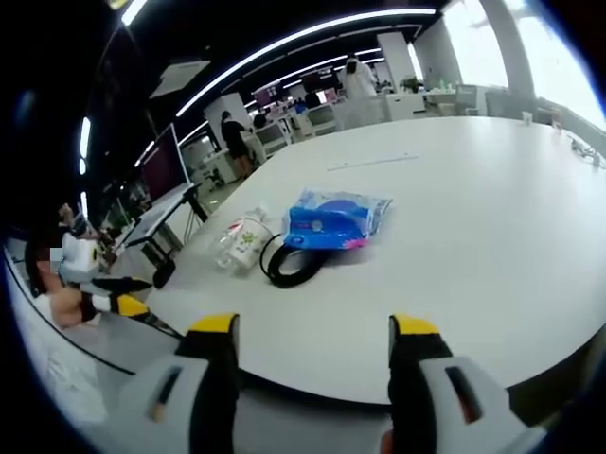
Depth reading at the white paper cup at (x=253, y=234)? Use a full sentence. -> The white paper cup at (x=253, y=234) lies at roughly 346 mm from the camera.
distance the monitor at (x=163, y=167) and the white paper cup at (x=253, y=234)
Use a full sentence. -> Measured point to point, the monitor at (x=163, y=167) and the white paper cup at (x=253, y=234) are 567 mm apart.
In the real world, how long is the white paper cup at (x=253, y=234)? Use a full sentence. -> The estimated length of the white paper cup at (x=253, y=234) is 82 mm.
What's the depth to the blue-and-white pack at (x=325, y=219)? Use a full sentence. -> The blue-and-white pack at (x=325, y=219) is at a depth of 328 mm.
